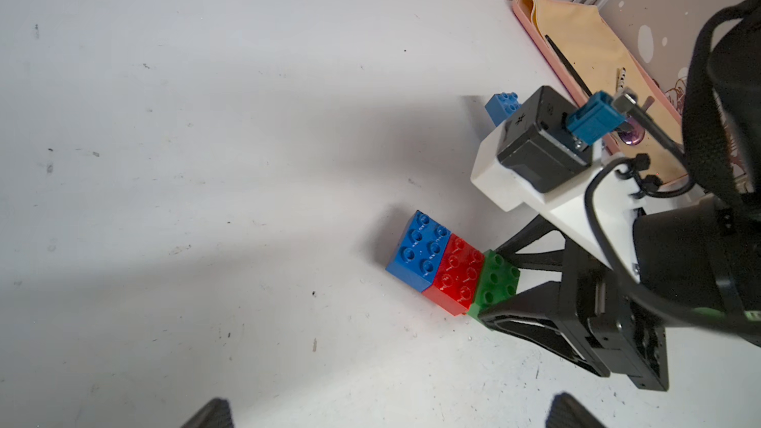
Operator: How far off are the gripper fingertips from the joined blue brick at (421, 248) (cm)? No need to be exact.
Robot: 17 centimeters
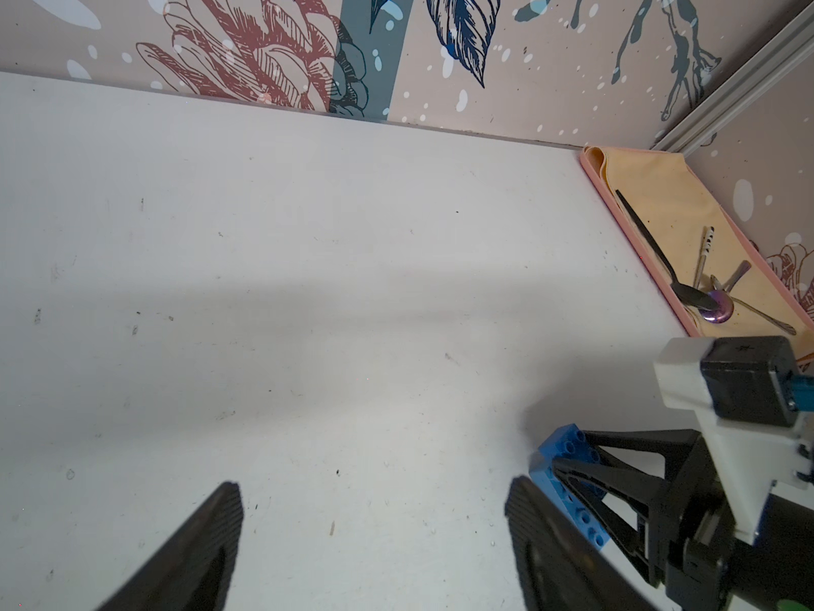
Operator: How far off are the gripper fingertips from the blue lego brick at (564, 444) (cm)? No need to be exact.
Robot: 23 centimeters
